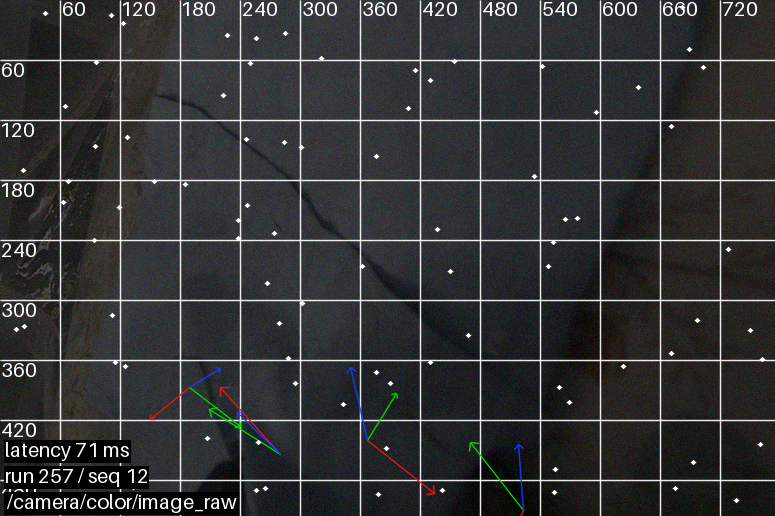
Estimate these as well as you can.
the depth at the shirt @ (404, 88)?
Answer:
Around 109 mm.
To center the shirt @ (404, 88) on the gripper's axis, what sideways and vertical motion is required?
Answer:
The move is 8 mm right and 63 mm up.
